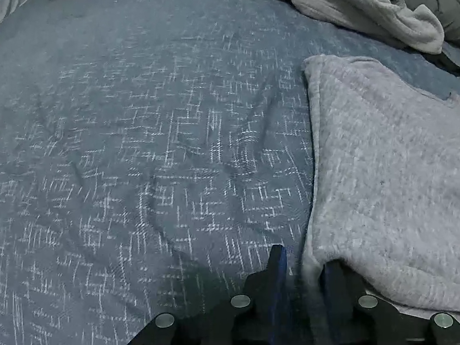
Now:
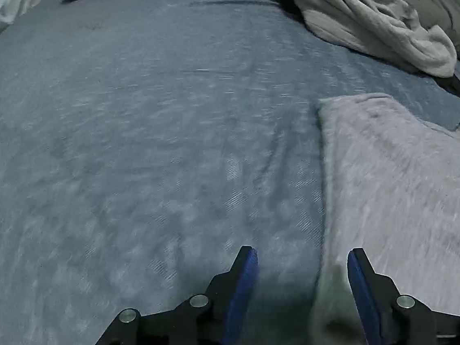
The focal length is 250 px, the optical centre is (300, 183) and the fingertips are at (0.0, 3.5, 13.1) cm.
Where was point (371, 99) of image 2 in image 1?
[358, 62]
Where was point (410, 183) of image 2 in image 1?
[404, 135]
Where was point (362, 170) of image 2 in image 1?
[351, 116]
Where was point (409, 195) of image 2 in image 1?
[404, 146]
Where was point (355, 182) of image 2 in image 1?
[345, 126]
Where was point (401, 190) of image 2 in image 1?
[394, 140]
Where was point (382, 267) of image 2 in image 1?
[381, 213]
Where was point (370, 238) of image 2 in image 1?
[363, 181]
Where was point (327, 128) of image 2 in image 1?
[313, 81]
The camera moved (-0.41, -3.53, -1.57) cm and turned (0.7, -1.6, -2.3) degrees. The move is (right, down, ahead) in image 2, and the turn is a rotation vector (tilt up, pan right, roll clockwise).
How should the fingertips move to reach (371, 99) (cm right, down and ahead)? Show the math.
In image 1: (358, 62)
Lens distortion: too large to triangulate
Depth: about 26.9 cm
Right of the camera: about 8.3 cm
Down from the camera: about -9.7 cm
From the fingertips = (right, down, depth) - fingertips = (8.3, -9.7, 26.9) - (0.0, 3.5, 13.1) = (8.3, -13.2, 13.8) cm
Between the fingers? no
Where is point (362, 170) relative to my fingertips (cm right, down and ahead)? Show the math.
In image 1: (351, 116)
Lens distortion: small
With the camera's turn undone = (351, 116) rotated by (-0.7, 1.6, 2.3) degrees = (361, 121)
Disparity in y = 121 - 170 = -49 px
Pixels from centre = 121 - 183 = -62 px
Depth = (focal length * move down - pixels from centre * move ahead) / disparity = (250 * (-3.53) - (-62) * (-1.57)) / (-49) = (-882.5 - 97.34) / (-49) = -979.84 / (-49) = 20.0 cm
Right of the camera: about 5.1 cm
Down from the camera: about -1.1 cm
From the fingertips = (right, down, depth) - fingertips = (5.1, -1.1, 20.0) - (0.0, 3.5, 13.1) = (5.1, -4.6, 6.9) cm
Between the fingers? no
